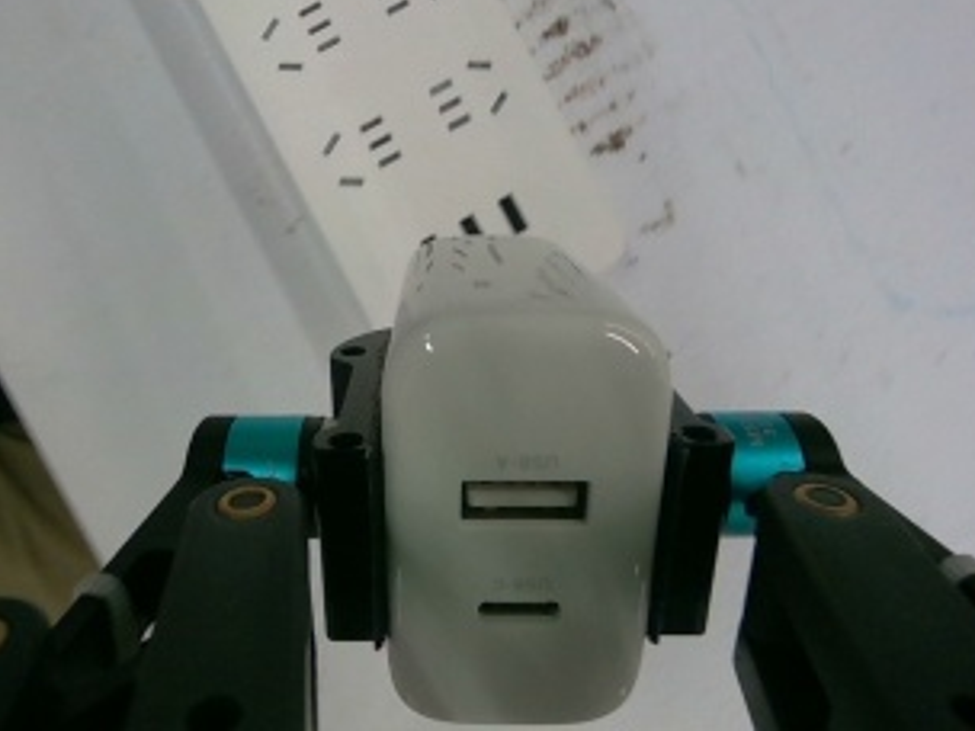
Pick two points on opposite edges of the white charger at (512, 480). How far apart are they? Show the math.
Physical size ≈ 3.0 cm
Edges: (386, 480), (659, 480)
Apparent size = 659 - 386 = 273 px
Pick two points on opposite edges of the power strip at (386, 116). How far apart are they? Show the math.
Physical size ≈ 8.4 cm
Edges: (289, 171), (521, 41)
Apparent size = √((521 - 289)² + (171 - 41)²) = 266 px
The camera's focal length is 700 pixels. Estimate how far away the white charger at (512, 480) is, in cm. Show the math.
Distance from the camera = focal length × physical size / apparent size = 700 × 3.0 / 273 = 7.7 cm
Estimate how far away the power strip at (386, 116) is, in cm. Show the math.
Distance from the camera = focal length × physical size / apparent size = 700 × 8.4 / 266 = 22.1 cm
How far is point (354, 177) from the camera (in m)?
0.222
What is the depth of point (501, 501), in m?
0.077
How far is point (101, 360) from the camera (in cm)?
25.3
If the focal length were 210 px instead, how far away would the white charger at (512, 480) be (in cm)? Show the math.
Distance from the camera = focal length × physical size / apparent size = 210 × 3.0 / 273 = 2.3 cm
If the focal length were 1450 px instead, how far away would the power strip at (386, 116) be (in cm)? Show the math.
Distance from the camera = focal length × physical size / apparent size = 1450 × 8.4 / 266 = 45.8 cm
